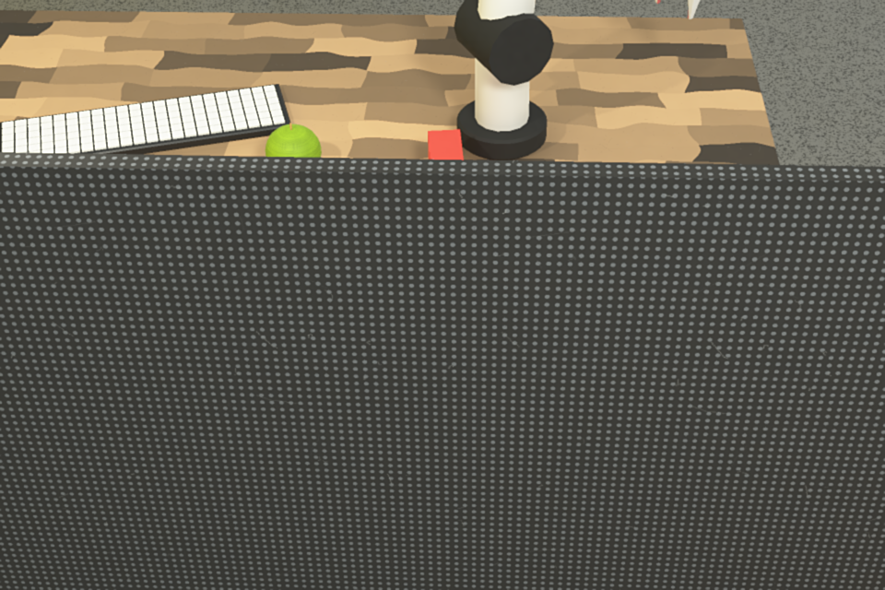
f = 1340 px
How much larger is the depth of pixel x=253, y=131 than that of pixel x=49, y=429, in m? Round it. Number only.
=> 0.8
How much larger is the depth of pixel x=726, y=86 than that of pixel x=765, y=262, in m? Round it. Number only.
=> 1.0
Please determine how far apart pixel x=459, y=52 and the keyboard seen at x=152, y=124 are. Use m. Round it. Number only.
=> 0.5
